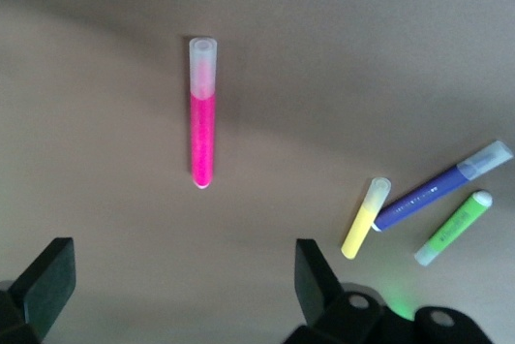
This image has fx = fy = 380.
### Could you tell me how far to the left or right the pink marker @ (202,117) is from the fingers? Answer in cm.
I'd say 0.7 cm to the right.

### How far must you still advance to be level with the pink marker @ (202,117)? Answer in cm.
Around 8.4 cm forward.

### Tell me whether the pink marker @ (202,117) is above or below the gripper axis in the wrist view, and how far. Answer in cm.
Shift 5.7 cm up to line up.

